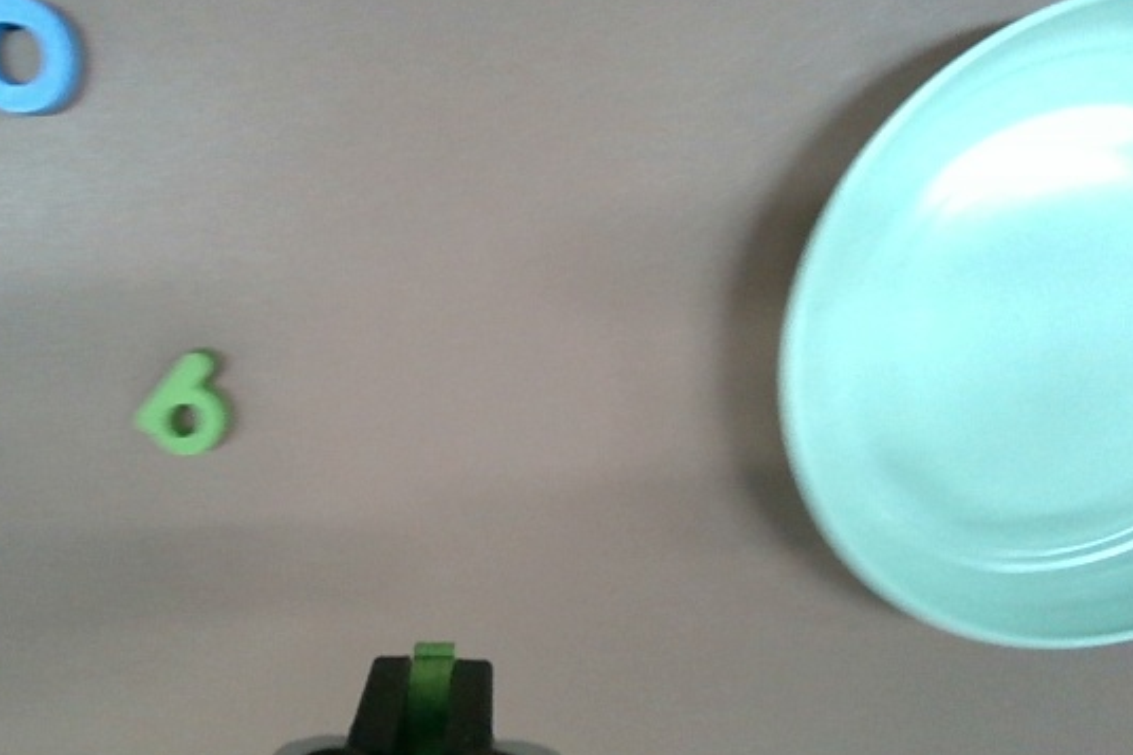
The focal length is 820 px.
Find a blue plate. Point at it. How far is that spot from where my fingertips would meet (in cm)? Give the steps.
Where the fingertips would meet: at (431, 731), depth ≈ 16.4 cm
Blue plate: at (967, 343), depth ≈ 25.8 cm
Ahead = object depth - fingertip depth = 25.8 - 16.4 = 9.4 cm
Right of the fingertips ≈ 16.4 cm
Down from the fingertips ≈ -8.7 cm
Distance = √(ahead² + right² + down²) = √(9.4² + 16.4² + (-8.7)²) = 20.8 cm
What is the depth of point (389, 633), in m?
0.293
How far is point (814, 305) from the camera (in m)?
0.239
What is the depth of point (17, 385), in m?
0.268
